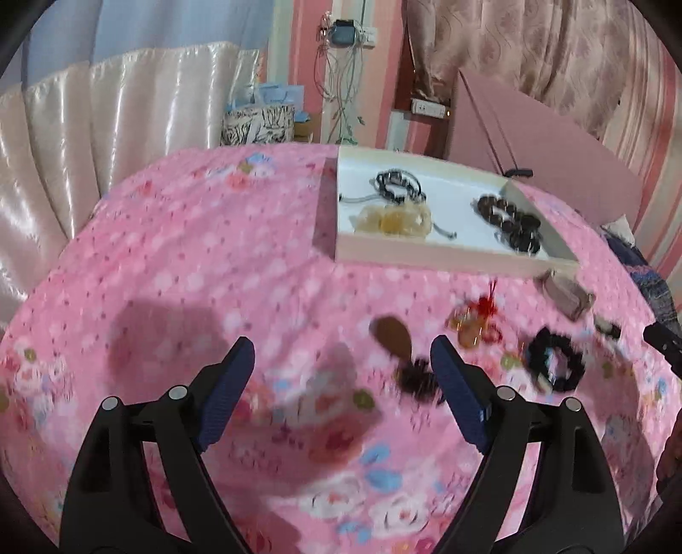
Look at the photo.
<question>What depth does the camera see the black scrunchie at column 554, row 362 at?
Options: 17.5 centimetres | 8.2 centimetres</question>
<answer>17.5 centimetres</answer>
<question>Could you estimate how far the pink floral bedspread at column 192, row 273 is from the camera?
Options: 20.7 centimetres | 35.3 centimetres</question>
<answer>20.7 centimetres</answer>
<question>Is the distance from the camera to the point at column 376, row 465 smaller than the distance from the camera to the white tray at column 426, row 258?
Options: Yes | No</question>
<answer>Yes</answer>
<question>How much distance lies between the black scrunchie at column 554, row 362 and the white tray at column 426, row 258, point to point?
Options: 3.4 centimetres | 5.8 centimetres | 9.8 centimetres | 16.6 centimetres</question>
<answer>16.6 centimetres</answer>
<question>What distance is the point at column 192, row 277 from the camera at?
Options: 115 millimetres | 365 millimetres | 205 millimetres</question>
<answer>205 millimetres</answer>
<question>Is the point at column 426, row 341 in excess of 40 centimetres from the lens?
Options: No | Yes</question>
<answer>No</answer>
